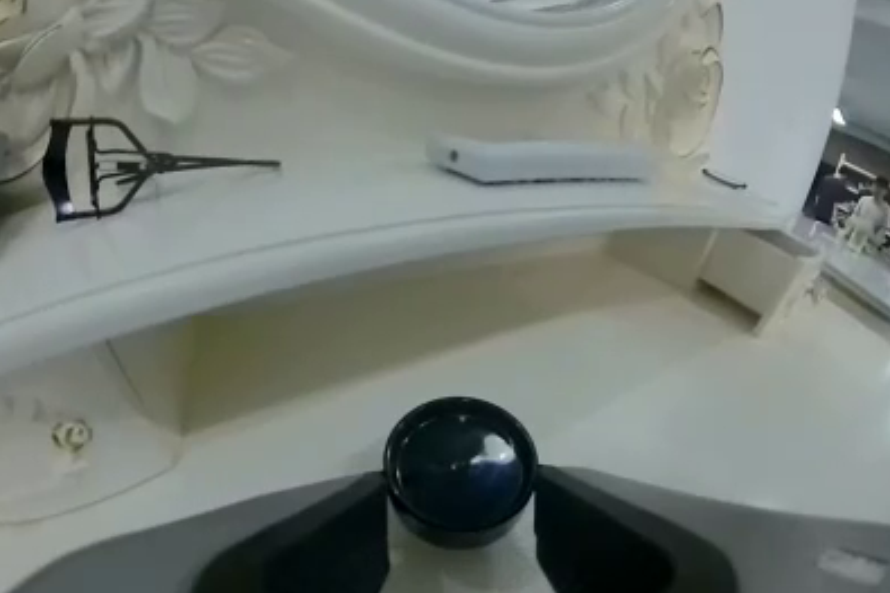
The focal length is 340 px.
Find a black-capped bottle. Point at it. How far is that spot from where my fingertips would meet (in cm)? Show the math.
Where the fingertips would meet: pixel (476, 467), depth ~ 11.0 cm
Black-capped bottle: pixel (458, 465), depth ~ 7.7 cm
Forward = object depth - fingertip depth = 7.7 - 11.0 = -3.3 cm
Right of the fingertips ~ -0.7 cm
Down from the fingertips ~ -1.6 cm
Distance = sqrt(forward**2 + right**2 + down**2) = sqrt((-3.3)**2 + (-0.7)**2 + (-1.6)**2) = 3.7 cm
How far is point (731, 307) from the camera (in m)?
0.273
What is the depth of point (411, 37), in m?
0.153
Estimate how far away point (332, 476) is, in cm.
12.4
